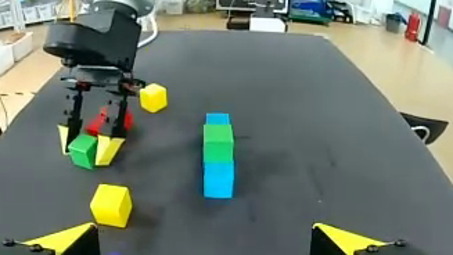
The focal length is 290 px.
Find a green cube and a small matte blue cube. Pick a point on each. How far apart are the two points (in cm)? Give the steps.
Green cube: at (82, 148), depth ≈ 32.2 cm
Small matte blue cube: at (216, 173), depth ≈ 29.5 cm
Difference in the image plane ≈ 16.0 cm
Depth difference = 32.2 − 29.5 = 2.7 cm
Distance = √(difference in the image plane² + depth difference²) = √(16.0² + 2.7²) = 16.2 cm
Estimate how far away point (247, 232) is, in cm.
26.9
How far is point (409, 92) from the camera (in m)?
2.22
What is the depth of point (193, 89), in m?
0.51
